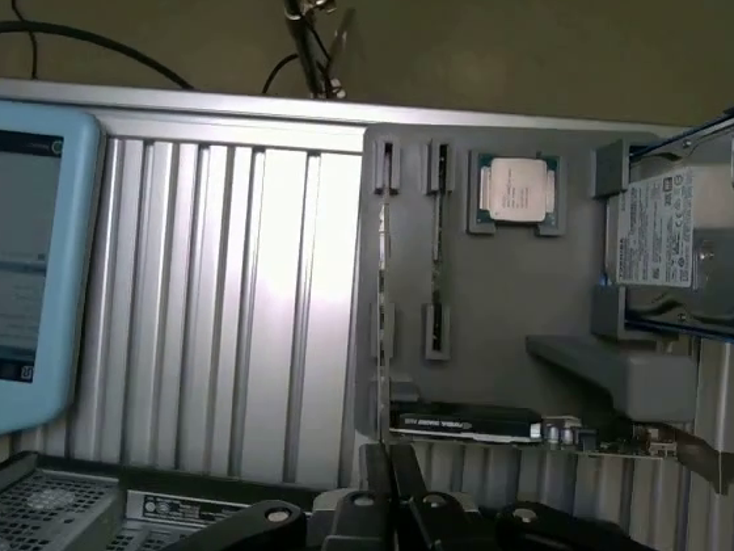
Prompt: Who is nearer to the camera, the grey parts tray located at x=506, y=302 or pixel x=108, y=4? Answer in a sentence.
Response: The grey parts tray located at x=506, y=302 is nearer.

Prompt: Give me the range from the camera to the graphics card located at x=465, y=421. Roughly is fine. Tell me briefly.
Response: 29 centimetres or so.

Prompt: If you measured straight from the hard drive located at x=688, y=227 to the grey parts tray located at x=506, y=302 with a ruler, what would you get? Roughly is fine. Tell me briefly.
Response: Close to 12 centimetres.

Prompt: whats closer to the camera the processor chip located at x=519, y=188 or pixel x=252, y=83
Answer in a sentence.
Response: That would be the processor chip located at x=519, y=188.

Prompt: I'm trying to tell which is farther from the camera, pixel x=676, y=446 or pixel x=176, y=371. Answer in a sentence.
Response: Pixel x=176, y=371 sits farther back.

